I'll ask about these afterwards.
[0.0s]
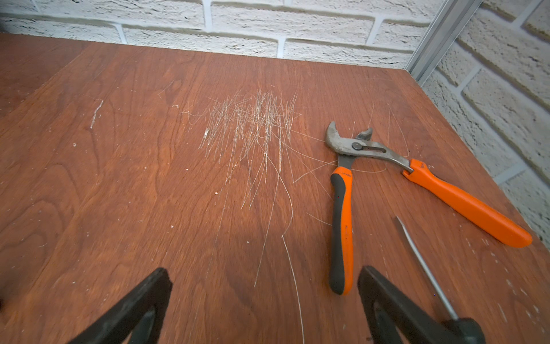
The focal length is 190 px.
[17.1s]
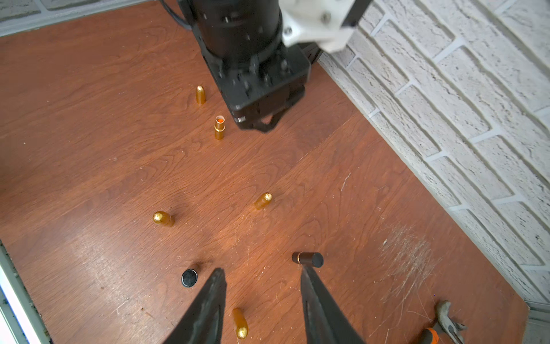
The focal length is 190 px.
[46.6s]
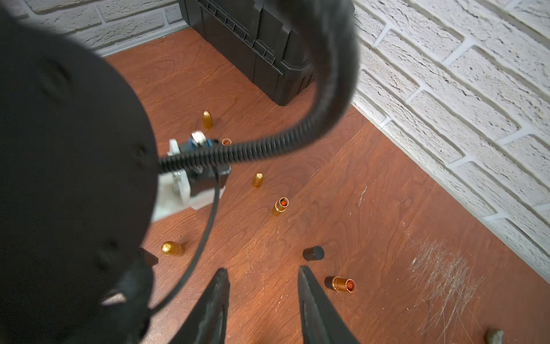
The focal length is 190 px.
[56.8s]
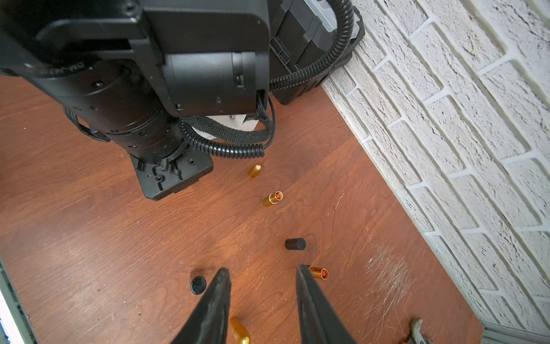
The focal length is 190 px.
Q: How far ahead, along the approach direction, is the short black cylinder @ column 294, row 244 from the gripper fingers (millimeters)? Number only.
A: 199
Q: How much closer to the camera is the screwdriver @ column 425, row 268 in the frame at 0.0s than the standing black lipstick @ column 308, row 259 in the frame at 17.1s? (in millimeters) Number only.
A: 143
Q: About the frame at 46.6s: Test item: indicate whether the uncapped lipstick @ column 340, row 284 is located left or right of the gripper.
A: right
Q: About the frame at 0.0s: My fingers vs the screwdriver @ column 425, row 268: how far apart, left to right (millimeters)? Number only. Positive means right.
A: 129
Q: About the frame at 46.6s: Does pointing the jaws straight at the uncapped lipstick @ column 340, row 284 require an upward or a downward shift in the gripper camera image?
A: down
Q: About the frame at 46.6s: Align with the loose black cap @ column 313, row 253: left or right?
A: right
